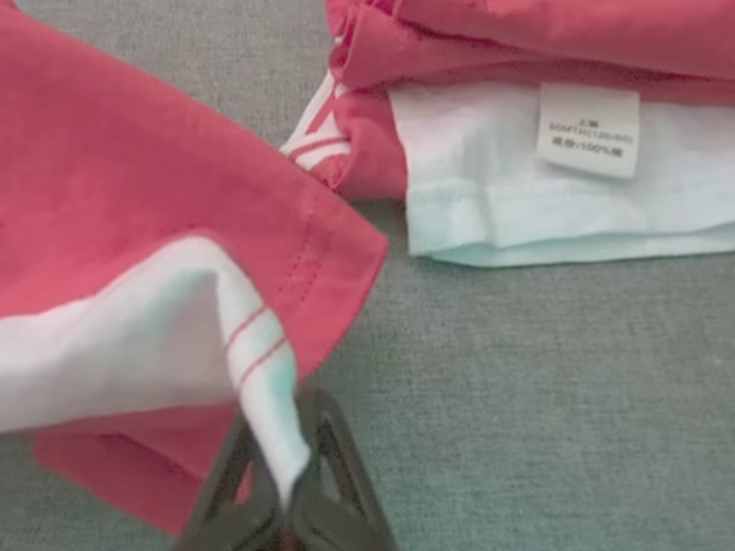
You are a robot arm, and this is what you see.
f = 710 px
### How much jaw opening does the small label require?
2.6 cm

